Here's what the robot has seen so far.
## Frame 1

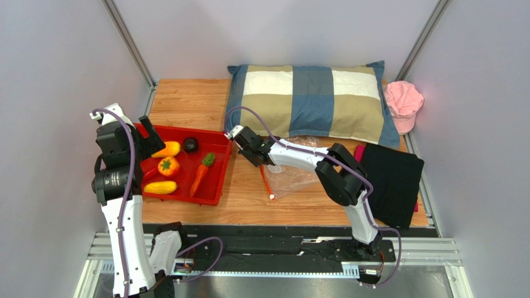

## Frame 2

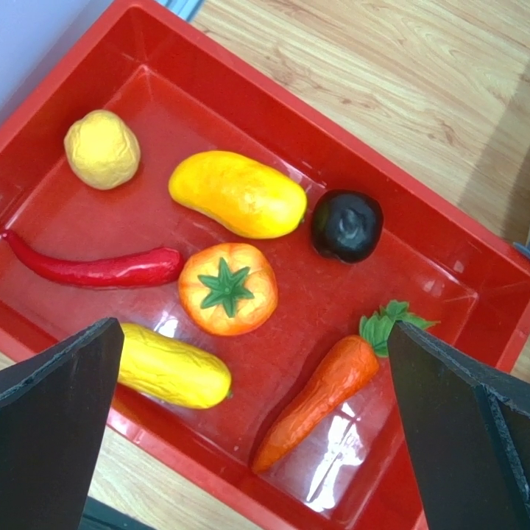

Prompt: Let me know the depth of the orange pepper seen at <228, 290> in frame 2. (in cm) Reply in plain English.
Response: Looks like 37.2cm.

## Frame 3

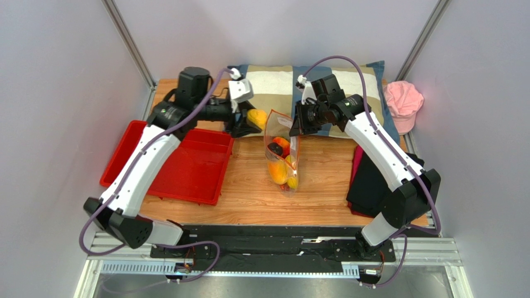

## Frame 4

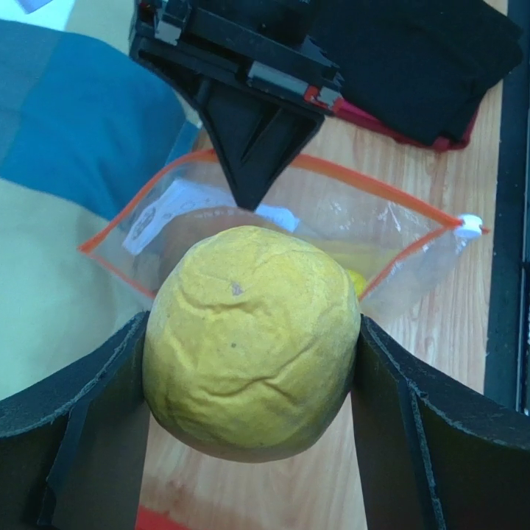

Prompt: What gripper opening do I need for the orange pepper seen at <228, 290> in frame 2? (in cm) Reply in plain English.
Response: Somewhere near 7.6cm.

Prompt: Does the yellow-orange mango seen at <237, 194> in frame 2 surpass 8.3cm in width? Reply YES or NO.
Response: NO

